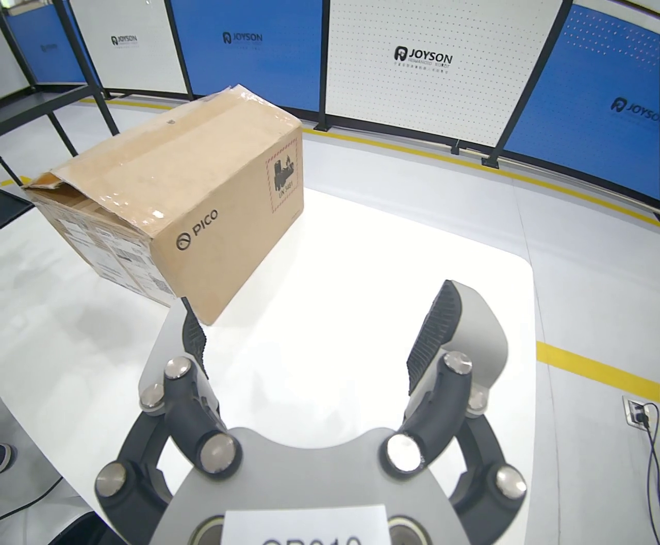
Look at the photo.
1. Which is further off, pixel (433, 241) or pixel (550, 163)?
Pixel (550, 163).
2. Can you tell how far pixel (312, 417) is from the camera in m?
~0.292 m.
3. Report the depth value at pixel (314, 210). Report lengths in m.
~0.519 m.
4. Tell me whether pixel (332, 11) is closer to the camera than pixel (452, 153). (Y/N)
Y.
